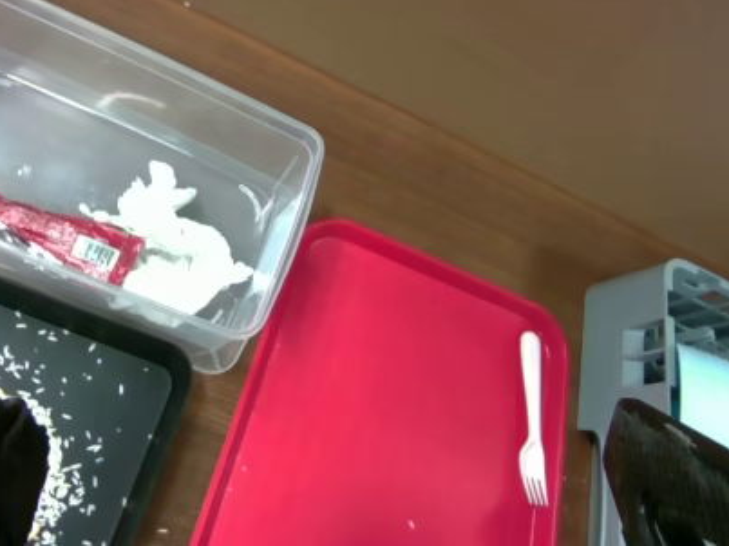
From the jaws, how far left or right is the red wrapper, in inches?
6.9 to the left
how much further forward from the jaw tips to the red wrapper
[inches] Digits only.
12.5
